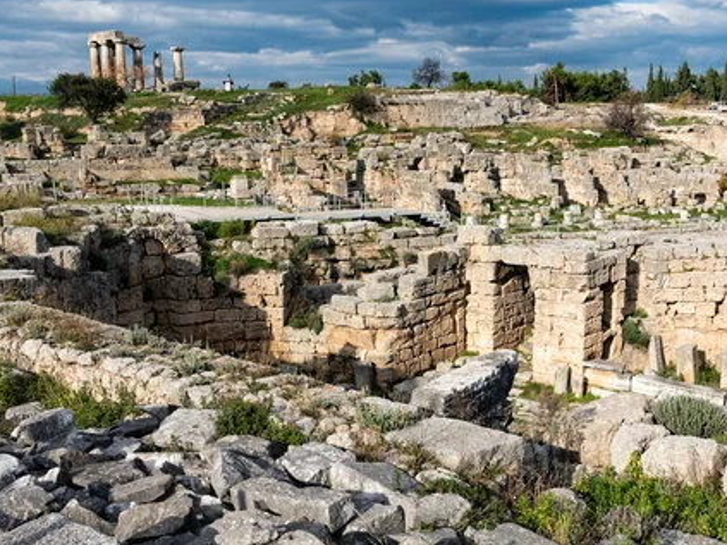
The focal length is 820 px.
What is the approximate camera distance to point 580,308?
516 inches

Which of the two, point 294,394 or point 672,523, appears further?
point 294,394

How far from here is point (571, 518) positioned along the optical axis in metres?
4.54

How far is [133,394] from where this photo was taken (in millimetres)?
6955

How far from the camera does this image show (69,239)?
13.0m

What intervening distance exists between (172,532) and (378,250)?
40.7 ft

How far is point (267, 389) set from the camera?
681 cm

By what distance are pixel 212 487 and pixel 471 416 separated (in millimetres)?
4605

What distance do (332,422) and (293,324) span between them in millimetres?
8520

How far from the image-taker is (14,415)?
20.5 feet

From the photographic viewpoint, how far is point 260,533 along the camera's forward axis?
379cm

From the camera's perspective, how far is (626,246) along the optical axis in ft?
49.6

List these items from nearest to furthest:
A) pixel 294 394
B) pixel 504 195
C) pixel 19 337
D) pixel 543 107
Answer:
pixel 294 394 → pixel 19 337 → pixel 504 195 → pixel 543 107

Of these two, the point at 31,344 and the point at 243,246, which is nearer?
the point at 31,344

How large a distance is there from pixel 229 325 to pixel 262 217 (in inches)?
121

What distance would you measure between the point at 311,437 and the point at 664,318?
977 centimetres

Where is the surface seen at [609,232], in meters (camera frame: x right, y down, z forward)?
(6.67, -1.07, 22.34)

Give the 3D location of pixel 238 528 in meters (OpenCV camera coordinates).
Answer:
(-0.59, 1.21, 3.88)

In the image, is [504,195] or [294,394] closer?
[294,394]

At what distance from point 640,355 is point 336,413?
8.89 m

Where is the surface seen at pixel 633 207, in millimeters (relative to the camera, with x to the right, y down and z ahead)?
(9780, -2365, 29870)

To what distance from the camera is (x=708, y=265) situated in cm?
1360

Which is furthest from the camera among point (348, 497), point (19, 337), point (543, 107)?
point (543, 107)
